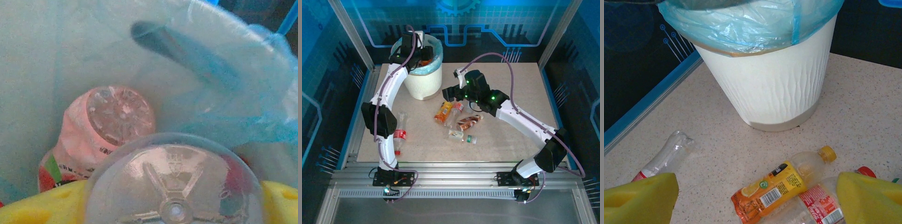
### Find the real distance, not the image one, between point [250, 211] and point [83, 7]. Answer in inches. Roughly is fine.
Roughly 6 in

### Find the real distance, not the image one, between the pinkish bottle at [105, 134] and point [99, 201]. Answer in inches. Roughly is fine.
Roughly 4 in

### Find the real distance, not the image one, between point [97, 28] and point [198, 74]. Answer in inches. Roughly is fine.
Roughly 3 in

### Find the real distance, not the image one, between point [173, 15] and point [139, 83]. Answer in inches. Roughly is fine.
Roughly 3 in

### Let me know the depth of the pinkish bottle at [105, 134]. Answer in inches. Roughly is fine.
Roughly 7 in

